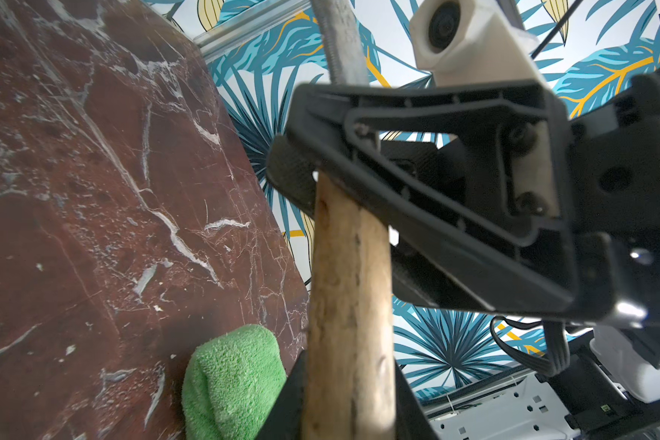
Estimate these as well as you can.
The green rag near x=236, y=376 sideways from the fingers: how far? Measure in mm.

left: 87

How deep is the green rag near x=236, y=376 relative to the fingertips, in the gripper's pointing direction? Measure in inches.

2.5

